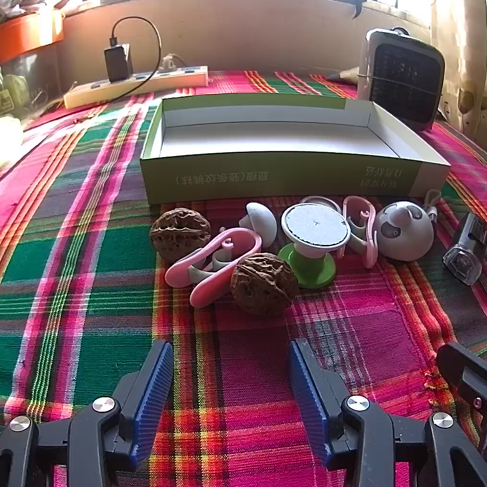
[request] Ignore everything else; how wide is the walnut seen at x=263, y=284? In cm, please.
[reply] 2.9
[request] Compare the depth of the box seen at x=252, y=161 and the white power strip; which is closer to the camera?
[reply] box
